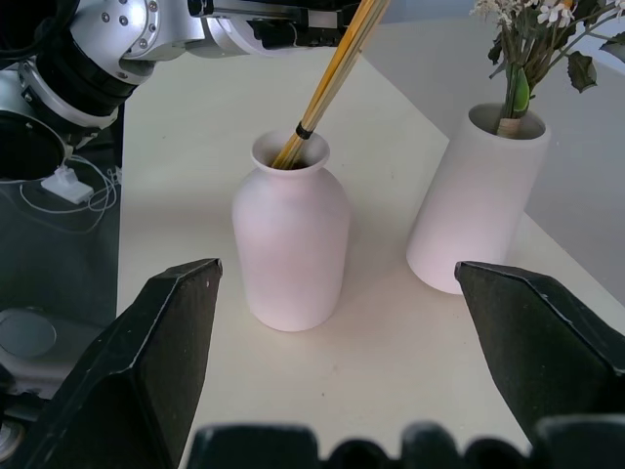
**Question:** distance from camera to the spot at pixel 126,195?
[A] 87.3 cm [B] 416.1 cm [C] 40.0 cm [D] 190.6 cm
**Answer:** [C]

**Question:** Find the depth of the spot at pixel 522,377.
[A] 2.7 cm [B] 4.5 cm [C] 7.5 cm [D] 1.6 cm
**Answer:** [C]

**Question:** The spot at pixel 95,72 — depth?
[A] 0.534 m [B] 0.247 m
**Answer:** [B]

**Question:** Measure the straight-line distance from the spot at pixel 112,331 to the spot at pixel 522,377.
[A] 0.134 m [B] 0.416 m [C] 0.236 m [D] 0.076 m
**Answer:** [D]

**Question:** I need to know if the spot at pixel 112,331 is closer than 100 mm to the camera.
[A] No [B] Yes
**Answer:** [B]

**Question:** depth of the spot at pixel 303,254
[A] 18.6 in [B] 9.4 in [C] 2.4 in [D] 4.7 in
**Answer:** [B]

